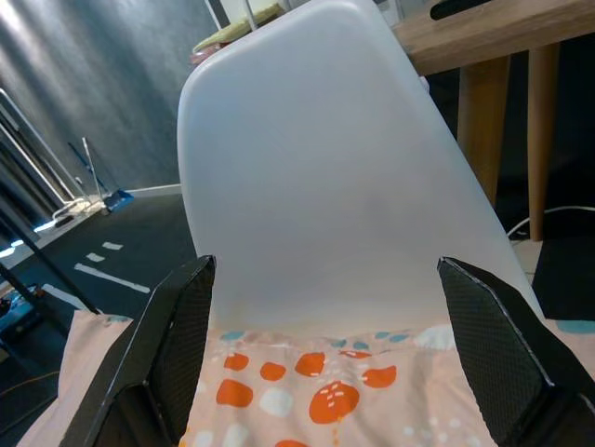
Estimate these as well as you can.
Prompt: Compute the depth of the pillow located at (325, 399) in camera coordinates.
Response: 34.3 centimetres

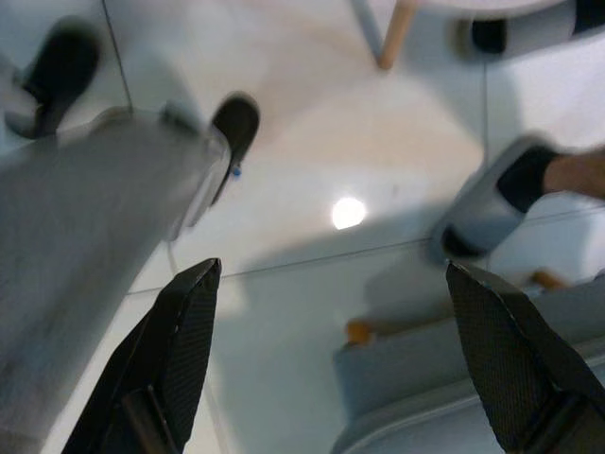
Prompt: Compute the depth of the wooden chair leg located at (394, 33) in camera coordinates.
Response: 49.0 centimetres

